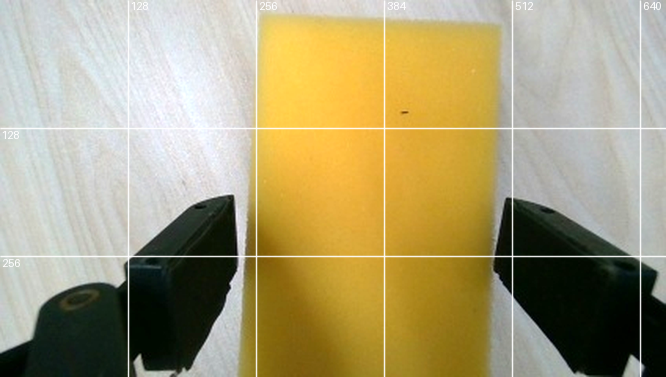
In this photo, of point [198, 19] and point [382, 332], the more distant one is point [198, 19].
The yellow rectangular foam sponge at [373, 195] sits eight centimetres from the camera.
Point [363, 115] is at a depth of eight centimetres.
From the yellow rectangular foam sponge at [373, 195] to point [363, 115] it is two centimetres.
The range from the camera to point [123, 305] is six centimetres.
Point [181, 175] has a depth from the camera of thirteen centimetres.
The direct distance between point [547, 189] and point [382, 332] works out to nine centimetres.
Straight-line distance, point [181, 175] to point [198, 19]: six centimetres.
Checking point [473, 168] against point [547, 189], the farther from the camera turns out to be point [547, 189].
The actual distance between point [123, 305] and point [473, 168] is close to eight centimetres.
